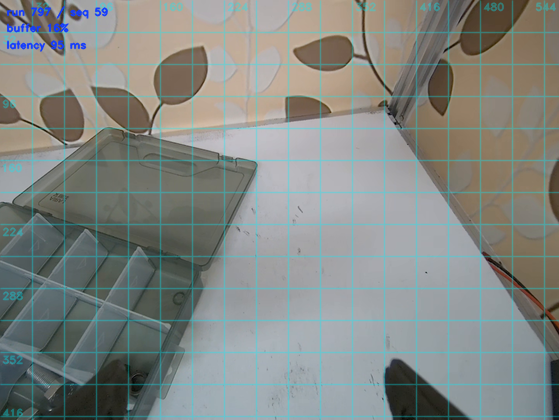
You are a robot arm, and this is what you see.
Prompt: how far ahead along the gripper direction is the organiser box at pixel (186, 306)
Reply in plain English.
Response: Roughly 152mm ahead of the tips.

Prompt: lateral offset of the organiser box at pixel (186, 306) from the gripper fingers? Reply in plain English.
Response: Just about 73mm left.

